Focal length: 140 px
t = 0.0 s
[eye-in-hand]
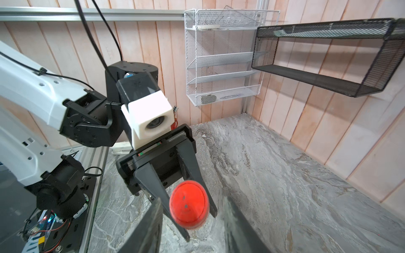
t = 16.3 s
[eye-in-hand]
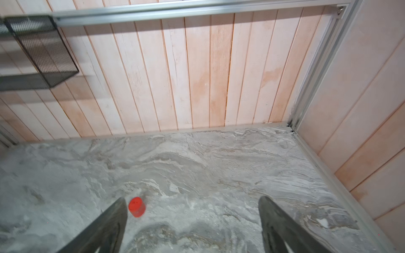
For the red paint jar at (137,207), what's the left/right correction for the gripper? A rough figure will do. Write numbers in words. Left one hundred forty millimetres.
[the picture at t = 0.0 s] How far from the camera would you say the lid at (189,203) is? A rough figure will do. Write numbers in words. One hundred seventeen millimetres.
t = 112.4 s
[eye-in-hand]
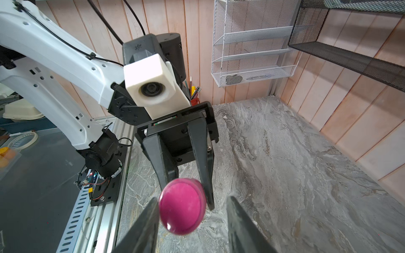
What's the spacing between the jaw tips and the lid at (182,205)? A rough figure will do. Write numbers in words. Nine millimetres.
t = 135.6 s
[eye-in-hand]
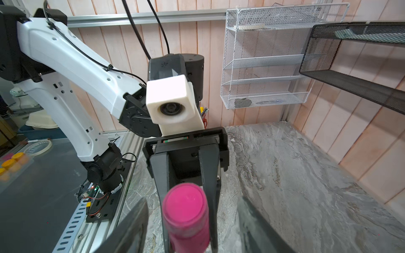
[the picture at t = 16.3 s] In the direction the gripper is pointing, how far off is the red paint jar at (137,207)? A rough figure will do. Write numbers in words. One hundred sixty-one millimetres.
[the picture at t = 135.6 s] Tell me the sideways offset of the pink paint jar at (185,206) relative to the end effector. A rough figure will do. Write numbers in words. Left seven millimetres.
